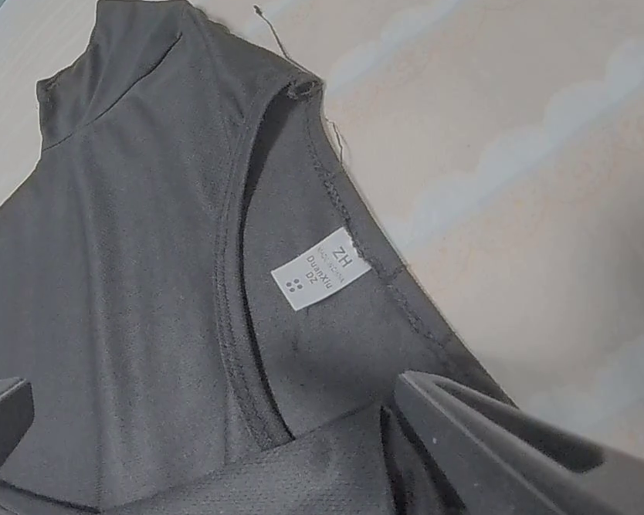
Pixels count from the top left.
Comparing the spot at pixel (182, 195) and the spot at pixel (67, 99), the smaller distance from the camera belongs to the spot at pixel (182, 195).
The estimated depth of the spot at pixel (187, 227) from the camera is 7.2 inches.
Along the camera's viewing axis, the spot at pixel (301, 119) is 6.7 inches out.
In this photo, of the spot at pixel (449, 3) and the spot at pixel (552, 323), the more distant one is the spot at pixel (449, 3).
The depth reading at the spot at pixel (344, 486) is 4.8 inches.
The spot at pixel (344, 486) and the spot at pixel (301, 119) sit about 5.6 inches from each other.
